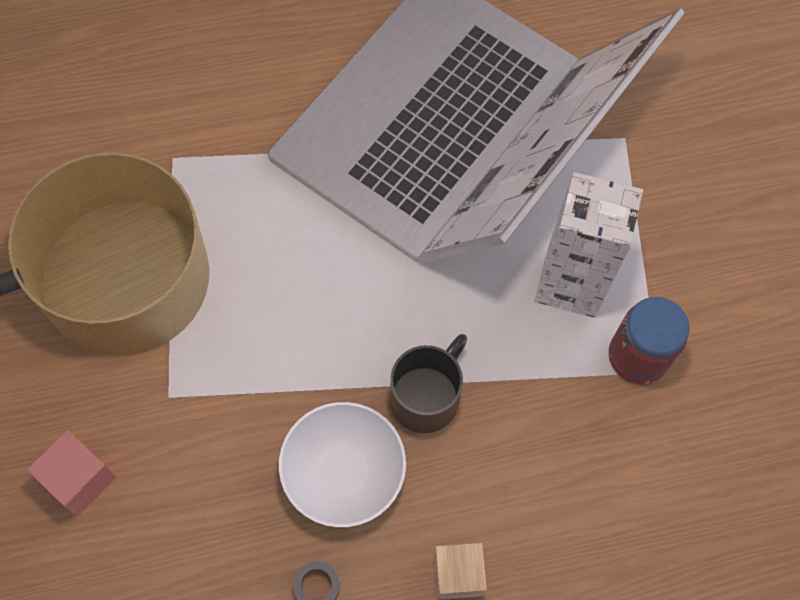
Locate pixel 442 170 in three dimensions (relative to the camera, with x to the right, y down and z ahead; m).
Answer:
(0.051, -0.155, 1.369)

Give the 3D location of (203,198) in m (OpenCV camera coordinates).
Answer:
(-0.235, -0.121, 1.365)

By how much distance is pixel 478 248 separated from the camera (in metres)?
1.188

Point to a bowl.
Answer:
(342, 464)

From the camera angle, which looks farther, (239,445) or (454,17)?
(454,17)

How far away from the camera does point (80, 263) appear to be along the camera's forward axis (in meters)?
1.328

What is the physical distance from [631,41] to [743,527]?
1.808 feet

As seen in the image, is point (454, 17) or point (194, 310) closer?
point (194, 310)

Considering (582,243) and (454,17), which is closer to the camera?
(582,243)

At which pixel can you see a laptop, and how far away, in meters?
(455, 123), 1.393 meters

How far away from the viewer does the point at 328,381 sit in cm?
128.5

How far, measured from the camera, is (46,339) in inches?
51.20

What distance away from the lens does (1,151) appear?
1.387m

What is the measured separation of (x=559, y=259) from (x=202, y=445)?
1.440ft

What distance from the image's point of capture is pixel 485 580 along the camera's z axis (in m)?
1.163

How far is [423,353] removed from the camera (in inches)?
48.79

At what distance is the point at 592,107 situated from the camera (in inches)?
47.88

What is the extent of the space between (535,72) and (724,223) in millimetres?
296

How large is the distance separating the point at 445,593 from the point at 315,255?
1.377 feet
